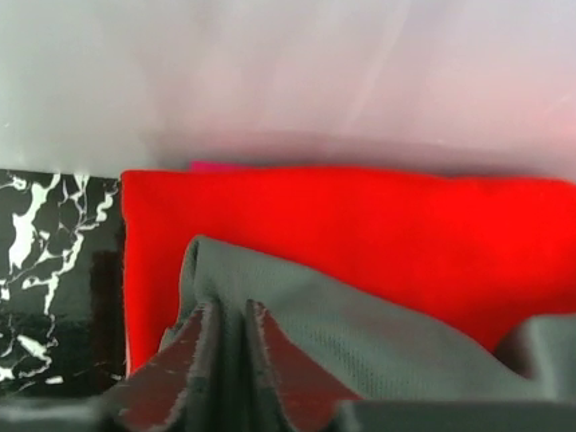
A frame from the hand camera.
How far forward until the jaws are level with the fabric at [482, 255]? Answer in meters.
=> The fabric at [482, 255]: 0.038 meters.
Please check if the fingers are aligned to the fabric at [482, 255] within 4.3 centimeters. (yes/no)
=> no
